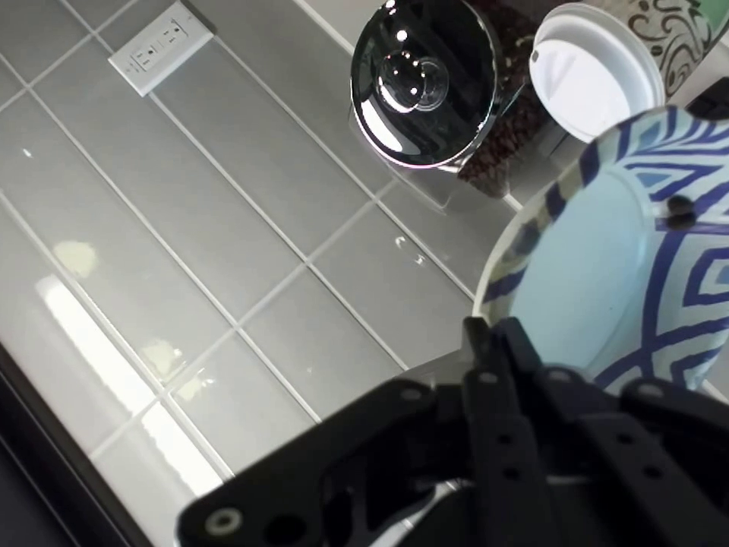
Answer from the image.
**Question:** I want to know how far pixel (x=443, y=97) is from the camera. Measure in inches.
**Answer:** About 16.7 in

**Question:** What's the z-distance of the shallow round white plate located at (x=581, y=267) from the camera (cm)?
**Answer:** About 19.5 cm

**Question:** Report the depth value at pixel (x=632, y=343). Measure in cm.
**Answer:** About 21.0 cm

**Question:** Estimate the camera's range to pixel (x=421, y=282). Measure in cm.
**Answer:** About 59.9 cm

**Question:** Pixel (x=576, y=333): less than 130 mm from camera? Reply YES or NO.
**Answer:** NO

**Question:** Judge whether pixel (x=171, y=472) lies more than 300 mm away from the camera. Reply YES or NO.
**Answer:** YES

